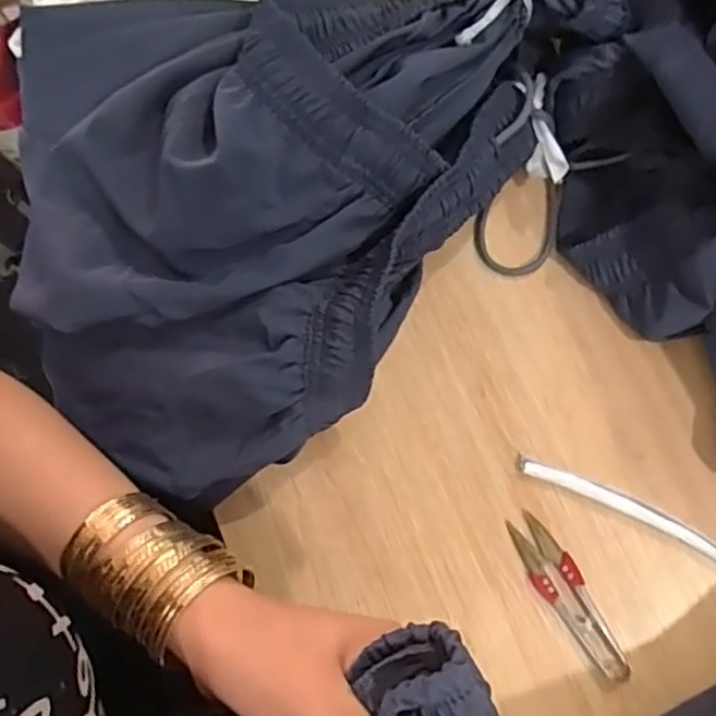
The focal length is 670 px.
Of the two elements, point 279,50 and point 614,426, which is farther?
point 614,426

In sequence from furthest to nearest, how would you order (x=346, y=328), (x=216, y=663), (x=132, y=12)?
(x=132, y=12), (x=346, y=328), (x=216, y=663)

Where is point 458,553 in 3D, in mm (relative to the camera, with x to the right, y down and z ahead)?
(61, 117, 405)

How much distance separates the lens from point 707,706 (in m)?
0.36

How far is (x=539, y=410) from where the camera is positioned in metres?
0.42

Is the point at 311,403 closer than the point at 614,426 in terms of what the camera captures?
Yes

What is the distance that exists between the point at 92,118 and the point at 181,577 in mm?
258

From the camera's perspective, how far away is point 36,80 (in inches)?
16.91

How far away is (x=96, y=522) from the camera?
31.2 centimetres

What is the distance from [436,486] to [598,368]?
12.7 centimetres

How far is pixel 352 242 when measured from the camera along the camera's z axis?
38.3 centimetres

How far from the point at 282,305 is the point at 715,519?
288 millimetres

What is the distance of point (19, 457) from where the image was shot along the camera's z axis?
0.33 meters

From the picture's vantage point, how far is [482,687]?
0.24m

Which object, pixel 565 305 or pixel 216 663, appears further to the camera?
pixel 565 305

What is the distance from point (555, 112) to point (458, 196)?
3.90 inches

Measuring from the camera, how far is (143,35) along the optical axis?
392 mm

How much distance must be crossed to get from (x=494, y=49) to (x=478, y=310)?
156mm

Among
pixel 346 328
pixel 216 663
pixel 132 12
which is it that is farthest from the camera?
pixel 132 12

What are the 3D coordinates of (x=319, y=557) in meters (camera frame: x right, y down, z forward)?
(-0.023, 0.120, 0.410)

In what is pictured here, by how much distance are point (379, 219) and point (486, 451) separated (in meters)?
0.16

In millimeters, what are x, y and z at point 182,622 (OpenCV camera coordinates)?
(-71, 107, 278)

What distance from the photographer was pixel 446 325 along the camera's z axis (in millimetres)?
434
